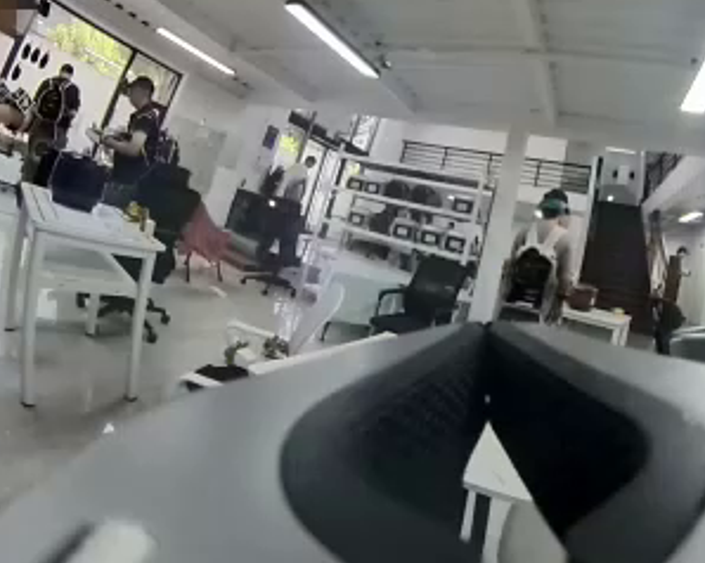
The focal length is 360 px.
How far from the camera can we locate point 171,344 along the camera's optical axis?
2.67 m

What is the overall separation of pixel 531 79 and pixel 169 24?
180.78 inches

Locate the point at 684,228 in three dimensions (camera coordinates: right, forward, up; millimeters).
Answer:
(4726, 3730, 403)

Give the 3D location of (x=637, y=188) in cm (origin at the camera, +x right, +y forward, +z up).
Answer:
(380.4, 369.3, 103.6)

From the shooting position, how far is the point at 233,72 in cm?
460.1

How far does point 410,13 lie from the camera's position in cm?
238.6

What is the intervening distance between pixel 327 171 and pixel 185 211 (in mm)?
2374

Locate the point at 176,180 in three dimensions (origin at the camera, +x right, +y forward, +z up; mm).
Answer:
(-1337, 2658, 655)

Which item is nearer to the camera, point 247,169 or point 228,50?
point 228,50

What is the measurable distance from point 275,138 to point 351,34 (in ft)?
7.88

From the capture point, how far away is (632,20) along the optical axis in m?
1.40

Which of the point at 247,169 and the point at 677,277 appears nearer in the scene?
the point at 677,277

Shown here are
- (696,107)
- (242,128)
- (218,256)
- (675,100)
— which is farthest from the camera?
(242,128)

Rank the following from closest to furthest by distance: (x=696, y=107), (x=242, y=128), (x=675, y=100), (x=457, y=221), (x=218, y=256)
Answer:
(x=696, y=107), (x=675, y=100), (x=457, y=221), (x=218, y=256), (x=242, y=128)

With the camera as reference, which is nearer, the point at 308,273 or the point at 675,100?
the point at 675,100

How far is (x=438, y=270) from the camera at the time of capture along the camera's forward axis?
10.281ft

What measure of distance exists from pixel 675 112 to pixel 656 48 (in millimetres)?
1209

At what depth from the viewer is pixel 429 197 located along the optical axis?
387.5 centimetres

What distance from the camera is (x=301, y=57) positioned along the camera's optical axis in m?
4.00

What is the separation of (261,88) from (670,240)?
258.20 inches

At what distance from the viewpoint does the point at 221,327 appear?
3263 millimetres

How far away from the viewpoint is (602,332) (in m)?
2.81

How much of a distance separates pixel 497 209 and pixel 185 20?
170.09 inches
